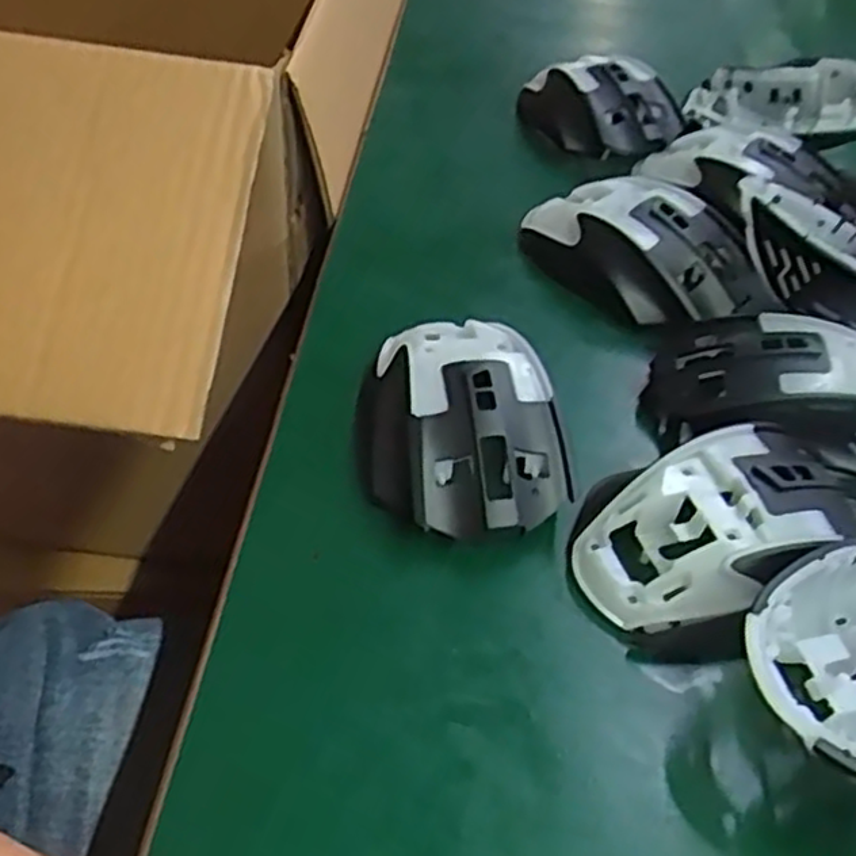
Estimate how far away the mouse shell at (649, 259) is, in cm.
42.0
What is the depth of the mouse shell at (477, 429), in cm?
33.0
